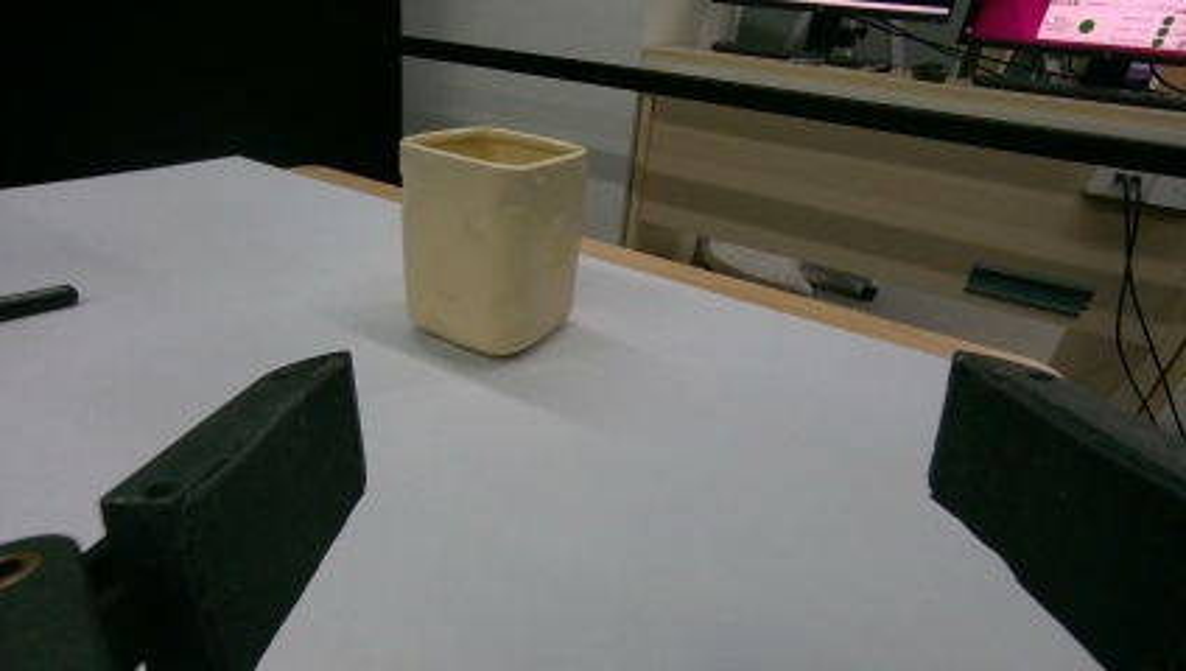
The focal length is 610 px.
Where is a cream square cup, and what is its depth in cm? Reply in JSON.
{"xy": [496, 180], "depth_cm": 28.6}
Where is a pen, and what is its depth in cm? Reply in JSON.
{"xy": [46, 300], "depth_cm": 33.7}
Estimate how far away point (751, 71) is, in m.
1.265
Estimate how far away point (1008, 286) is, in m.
1.265
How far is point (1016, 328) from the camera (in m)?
1.804
